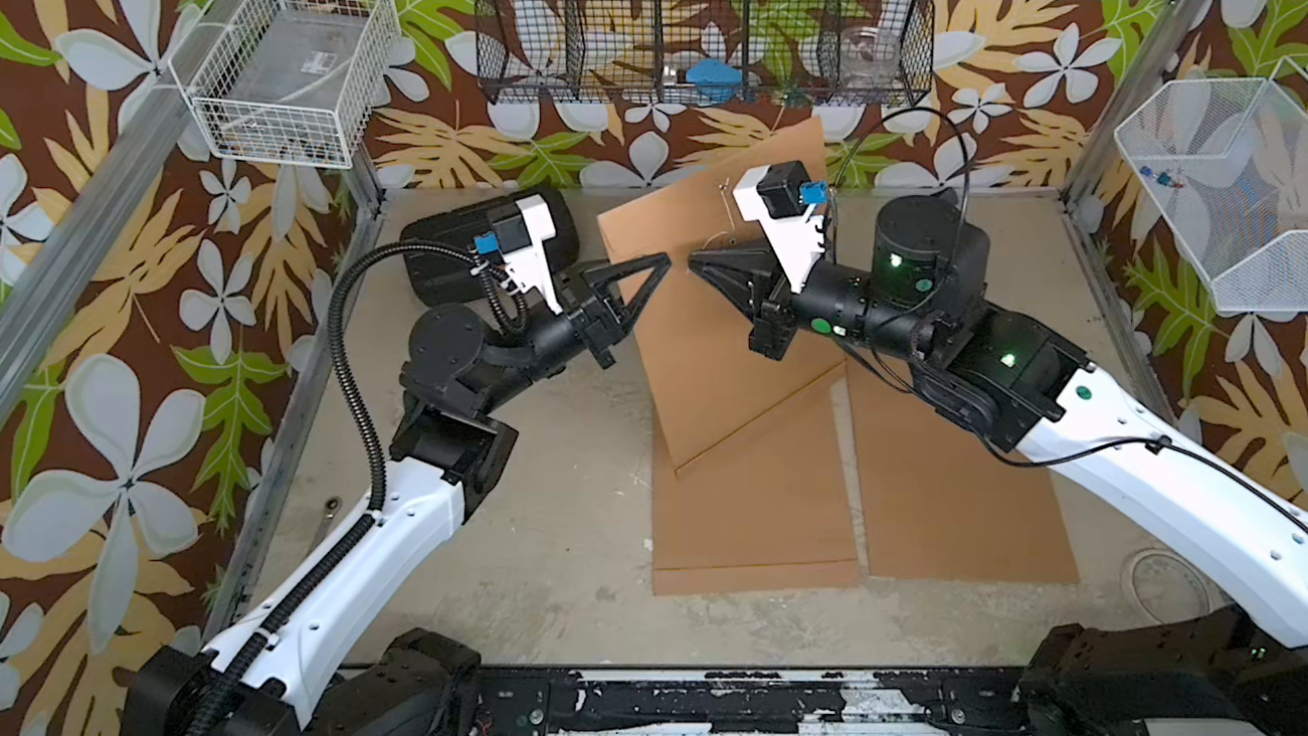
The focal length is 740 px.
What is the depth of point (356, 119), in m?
0.843
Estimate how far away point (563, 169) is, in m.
1.245
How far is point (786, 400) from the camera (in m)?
0.819
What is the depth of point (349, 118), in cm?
82.2
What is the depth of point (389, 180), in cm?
125.2
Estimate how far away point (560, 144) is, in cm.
120.3
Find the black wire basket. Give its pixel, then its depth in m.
(669, 23), 0.991 m
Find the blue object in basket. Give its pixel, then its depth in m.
(714, 79), 0.958 m
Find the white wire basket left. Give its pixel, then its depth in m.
(313, 54), 0.885 m
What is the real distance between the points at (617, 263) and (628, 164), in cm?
61.7
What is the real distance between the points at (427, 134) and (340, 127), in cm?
40.2
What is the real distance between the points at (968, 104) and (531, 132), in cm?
68.7
